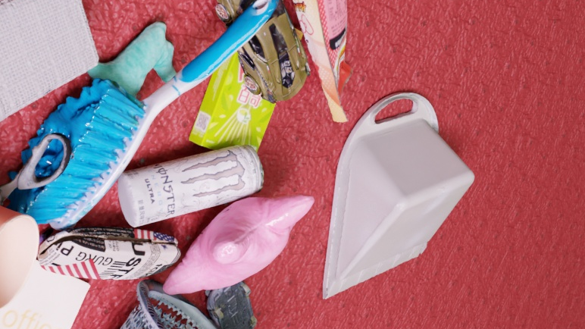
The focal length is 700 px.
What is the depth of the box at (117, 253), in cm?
71.0
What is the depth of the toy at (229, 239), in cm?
75.8
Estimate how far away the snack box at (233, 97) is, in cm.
76.5
